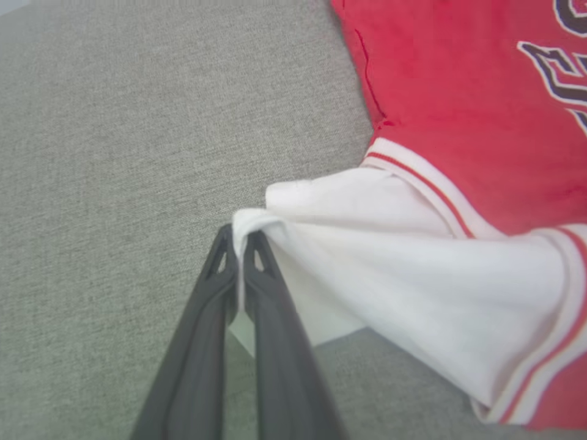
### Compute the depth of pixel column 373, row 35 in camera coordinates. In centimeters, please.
About 17.3 centimeters from the camera.

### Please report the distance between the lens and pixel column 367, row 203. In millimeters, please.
I'd estimate 128 millimeters.

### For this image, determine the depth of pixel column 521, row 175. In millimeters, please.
Its depth is about 133 millimeters.

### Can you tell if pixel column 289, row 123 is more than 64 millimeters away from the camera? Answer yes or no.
Yes.

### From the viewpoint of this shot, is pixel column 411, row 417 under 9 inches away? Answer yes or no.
Yes.

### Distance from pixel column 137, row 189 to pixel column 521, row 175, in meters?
roughly 0.172 meters

